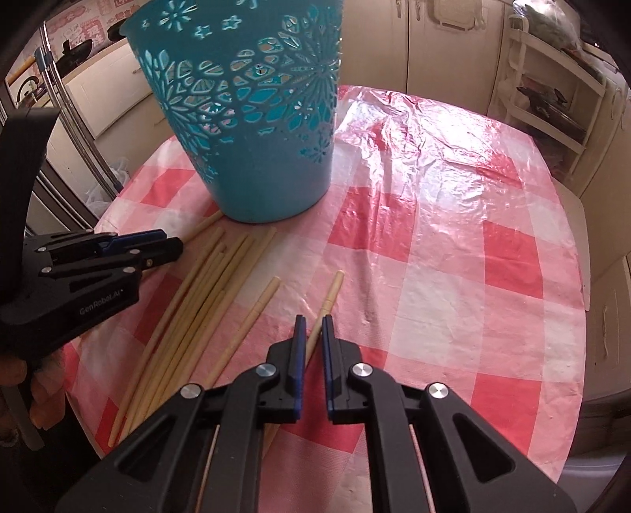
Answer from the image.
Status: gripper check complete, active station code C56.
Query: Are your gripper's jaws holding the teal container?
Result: No, the teal container is standing on the table beyond your jaws.
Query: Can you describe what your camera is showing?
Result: A gripper reaches over a round table with a checked plastic cover, where wooden sticks lie beside a teal cut-out container, with another black gripper at the left and kitchen cabinets behind.
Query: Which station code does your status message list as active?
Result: C56
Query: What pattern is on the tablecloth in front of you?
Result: Red and white checks
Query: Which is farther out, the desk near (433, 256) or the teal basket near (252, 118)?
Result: The desk.
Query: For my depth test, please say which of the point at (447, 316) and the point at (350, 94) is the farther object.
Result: It's the point at (350, 94).
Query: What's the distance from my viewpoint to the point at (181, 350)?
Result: The camera is 5.0 in from the point at (181, 350).
